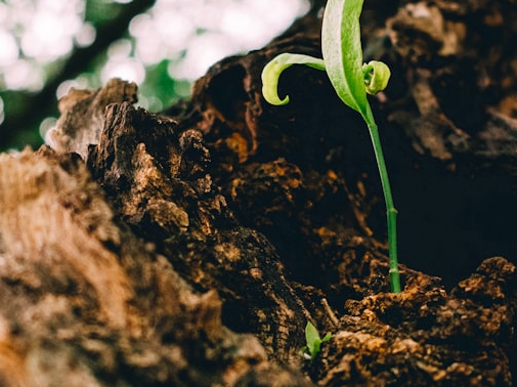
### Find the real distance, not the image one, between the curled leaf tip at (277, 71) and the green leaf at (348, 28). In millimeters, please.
approximately 23 millimeters

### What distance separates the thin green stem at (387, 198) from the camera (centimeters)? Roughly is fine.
approximately 32 centimeters

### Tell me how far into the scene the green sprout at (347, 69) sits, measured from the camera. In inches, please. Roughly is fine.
approximately 12 inches

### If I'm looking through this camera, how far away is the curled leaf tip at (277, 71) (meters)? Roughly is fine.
approximately 0.32 meters

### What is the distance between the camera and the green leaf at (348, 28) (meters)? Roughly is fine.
approximately 0.31 meters

